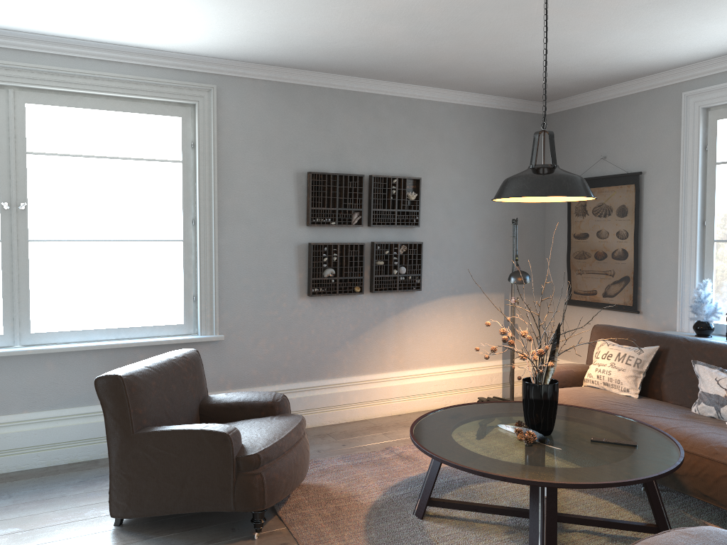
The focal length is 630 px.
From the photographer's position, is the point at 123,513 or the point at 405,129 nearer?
the point at 123,513

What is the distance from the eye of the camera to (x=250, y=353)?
185 inches

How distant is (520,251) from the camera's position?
5878mm

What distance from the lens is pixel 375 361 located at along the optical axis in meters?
5.20

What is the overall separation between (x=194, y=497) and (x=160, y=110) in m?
2.64

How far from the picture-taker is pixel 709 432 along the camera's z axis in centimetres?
335

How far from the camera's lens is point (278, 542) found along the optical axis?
10.0 feet

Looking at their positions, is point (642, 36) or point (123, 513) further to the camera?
point (642, 36)

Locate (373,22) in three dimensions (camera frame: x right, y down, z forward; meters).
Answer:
(0.06, -1.44, 3.69)

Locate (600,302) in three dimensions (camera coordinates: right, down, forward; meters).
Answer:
(2.03, 0.29, 5.39)

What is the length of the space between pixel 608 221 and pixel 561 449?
2904 mm

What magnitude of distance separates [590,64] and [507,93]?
978 millimetres

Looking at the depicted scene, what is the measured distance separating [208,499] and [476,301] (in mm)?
3258

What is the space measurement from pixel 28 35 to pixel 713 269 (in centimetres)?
489

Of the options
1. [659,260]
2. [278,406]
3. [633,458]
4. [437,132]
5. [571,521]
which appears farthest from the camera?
[437,132]

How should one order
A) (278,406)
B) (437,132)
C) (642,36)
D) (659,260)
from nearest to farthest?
(278,406) < (642,36) < (659,260) < (437,132)

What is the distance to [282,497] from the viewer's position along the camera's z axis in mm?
3170

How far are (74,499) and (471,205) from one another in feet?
12.4

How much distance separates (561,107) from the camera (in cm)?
576

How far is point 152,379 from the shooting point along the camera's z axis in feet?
10.9

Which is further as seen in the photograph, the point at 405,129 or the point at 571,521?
the point at 405,129

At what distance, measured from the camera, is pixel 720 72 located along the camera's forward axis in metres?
4.45

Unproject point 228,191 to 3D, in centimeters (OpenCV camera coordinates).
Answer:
(-98, -56, 458)
